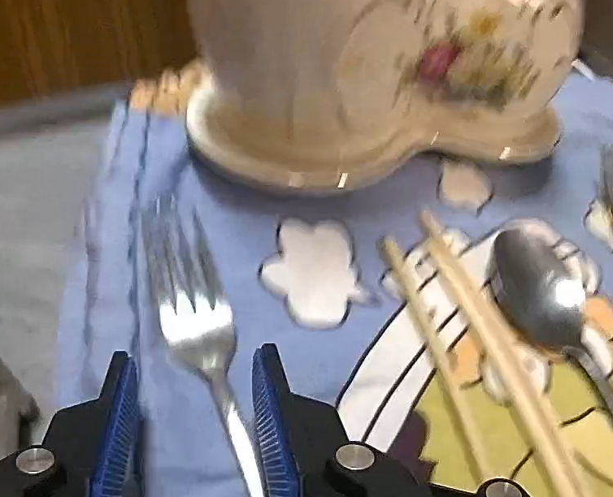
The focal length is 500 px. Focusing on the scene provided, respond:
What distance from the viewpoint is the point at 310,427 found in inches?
3.56

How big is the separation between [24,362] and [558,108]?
776 mm

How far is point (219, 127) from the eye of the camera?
19.9 centimetres

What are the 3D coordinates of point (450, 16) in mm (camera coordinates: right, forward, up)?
(54, 158, 79)

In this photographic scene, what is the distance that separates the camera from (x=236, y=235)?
0.188 metres

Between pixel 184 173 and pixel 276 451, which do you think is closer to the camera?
pixel 276 451

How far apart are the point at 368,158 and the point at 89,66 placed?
100.7 cm

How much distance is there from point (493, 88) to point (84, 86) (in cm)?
105.6

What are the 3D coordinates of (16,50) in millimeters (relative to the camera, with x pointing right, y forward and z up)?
(-605, 885, 435)

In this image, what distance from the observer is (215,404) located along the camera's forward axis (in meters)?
0.143

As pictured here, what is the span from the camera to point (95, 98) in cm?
104.8

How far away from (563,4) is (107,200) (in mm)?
200

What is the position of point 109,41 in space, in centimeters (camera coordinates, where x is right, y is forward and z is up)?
(-41.0, 95.7, 45.3)

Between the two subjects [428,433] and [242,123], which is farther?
[242,123]

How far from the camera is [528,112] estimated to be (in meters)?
0.197

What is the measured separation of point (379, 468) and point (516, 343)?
4.20 inches

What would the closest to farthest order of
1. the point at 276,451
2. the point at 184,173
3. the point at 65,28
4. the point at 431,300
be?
the point at 276,451 → the point at 431,300 → the point at 184,173 → the point at 65,28

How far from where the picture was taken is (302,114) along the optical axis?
6.65 inches

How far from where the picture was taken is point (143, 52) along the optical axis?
3.295 feet

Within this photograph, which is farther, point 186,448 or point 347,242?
point 347,242

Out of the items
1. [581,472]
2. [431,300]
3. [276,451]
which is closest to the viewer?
[276,451]

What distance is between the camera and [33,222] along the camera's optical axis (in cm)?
88.9

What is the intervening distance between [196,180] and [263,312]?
6.9 centimetres
